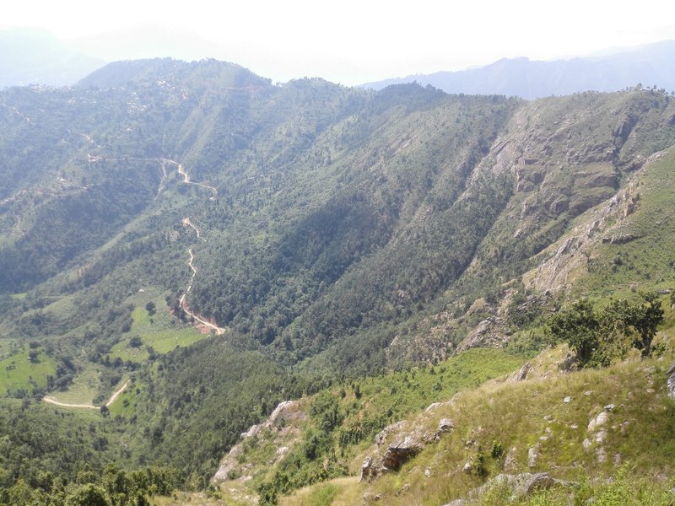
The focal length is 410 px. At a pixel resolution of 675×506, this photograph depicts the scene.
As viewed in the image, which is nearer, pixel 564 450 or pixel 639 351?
pixel 564 450

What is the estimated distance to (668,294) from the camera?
64.8 m

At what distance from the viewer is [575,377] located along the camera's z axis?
33.6 meters

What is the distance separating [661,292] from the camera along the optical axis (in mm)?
74062

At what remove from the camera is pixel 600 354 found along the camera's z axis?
4950 cm

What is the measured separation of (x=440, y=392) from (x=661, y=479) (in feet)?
183

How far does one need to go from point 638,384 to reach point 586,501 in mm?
14692

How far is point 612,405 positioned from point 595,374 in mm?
3916

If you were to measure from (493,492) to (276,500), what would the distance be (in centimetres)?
3817

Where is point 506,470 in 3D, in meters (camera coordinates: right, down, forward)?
(11.98, 15.39, 29.02)

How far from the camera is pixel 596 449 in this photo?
26.9 m

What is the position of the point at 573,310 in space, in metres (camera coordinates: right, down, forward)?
(35.90, 8.80, 62.38)

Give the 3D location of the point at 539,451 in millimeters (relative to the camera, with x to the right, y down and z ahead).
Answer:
(14218, 13981, 28828)

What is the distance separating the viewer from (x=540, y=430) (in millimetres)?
30359

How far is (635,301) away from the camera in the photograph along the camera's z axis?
7406cm

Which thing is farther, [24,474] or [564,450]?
[24,474]

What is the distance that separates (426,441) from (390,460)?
4.22 meters

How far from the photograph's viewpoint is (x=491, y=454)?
30.7 meters

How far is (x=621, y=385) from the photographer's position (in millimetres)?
29891

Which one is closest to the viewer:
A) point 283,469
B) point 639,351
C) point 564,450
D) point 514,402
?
point 564,450

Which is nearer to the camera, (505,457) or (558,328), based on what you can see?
(505,457)

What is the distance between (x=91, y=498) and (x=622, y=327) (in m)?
66.5

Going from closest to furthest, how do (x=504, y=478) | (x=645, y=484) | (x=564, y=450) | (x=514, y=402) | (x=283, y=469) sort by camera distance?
(x=645, y=484), (x=504, y=478), (x=564, y=450), (x=514, y=402), (x=283, y=469)
